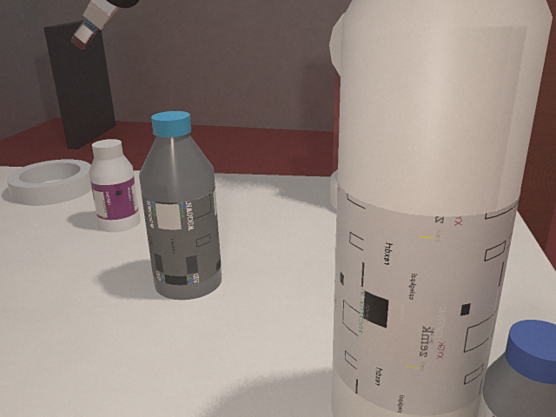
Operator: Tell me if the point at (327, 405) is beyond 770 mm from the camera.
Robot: No
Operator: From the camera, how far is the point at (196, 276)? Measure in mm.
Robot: 437 mm
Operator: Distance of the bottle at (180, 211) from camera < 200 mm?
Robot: No
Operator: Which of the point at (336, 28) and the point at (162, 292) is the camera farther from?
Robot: The point at (336, 28)
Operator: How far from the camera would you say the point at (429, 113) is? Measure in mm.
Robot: 209 mm
